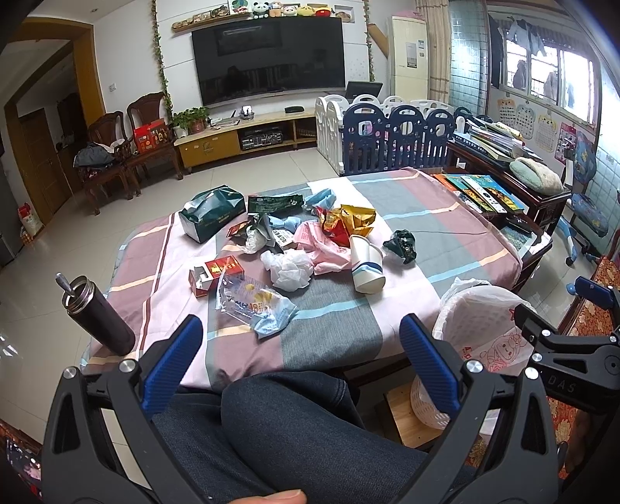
The range from the camera to the surface at column 441, row 169 is 0.80 metres.
Straight-line distance, the surface at column 283, row 75 to the surface at column 274, row 116: 0.56 metres.
The surface at column 274, row 116 appears at a camera distance of 2.20 metres.
From where the picture was taken, the surface at column 335, row 179 is about 0.73 metres away.
